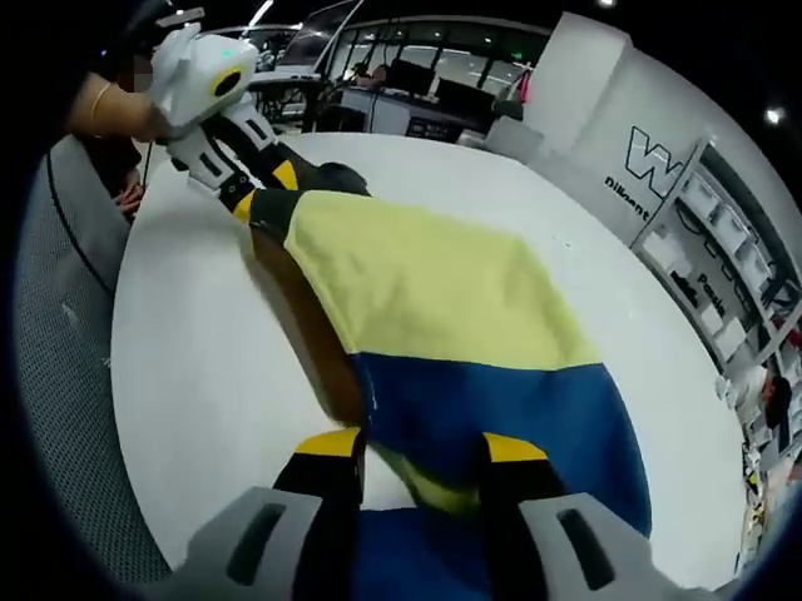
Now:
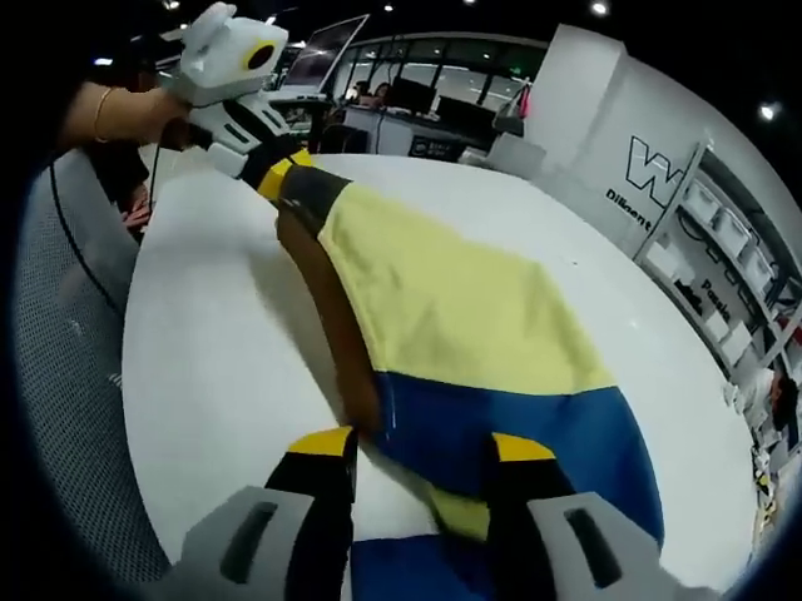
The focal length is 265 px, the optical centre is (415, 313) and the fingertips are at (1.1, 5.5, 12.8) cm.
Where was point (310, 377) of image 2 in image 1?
[298, 366]
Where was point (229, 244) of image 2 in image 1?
[220, 226]
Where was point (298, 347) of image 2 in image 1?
[285, 333]
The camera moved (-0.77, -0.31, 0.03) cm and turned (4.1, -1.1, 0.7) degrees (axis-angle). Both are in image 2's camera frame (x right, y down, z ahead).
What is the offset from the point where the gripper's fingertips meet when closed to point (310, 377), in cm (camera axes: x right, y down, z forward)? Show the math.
Match in image 1: (298, 366)
Lens distortion: too large to triangulate
Depth ≈ 14.1 cm
Right of the camera ≈ -6.1 cm
Down from the camera ≈ 3.7 cm
Offset = (right, down, depth) - fingertips = (-6.1, 3.7, 14.1) - (1.1, 5.5, 12.8) = (-7.2, -1.8, 1.3) cm
Would closing now pinch that exact spot? no
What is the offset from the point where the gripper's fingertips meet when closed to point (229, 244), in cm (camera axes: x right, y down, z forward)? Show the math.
Match in image 1: (220, 226)
Lens distortion: too large to triangulate
Depth ≈ 19.8 cm
Right of the camera ≈ -17.5 cm
Down from the camera ≈ -6.5 cm
Offset = (right, down, depth) - fingertips = (-17.5, -6.5, 19.8) - (1.1, 5.5, 12.8) = (-18.6, -12.0, 7.0) cm
Would closing now pinch that exact spot? no
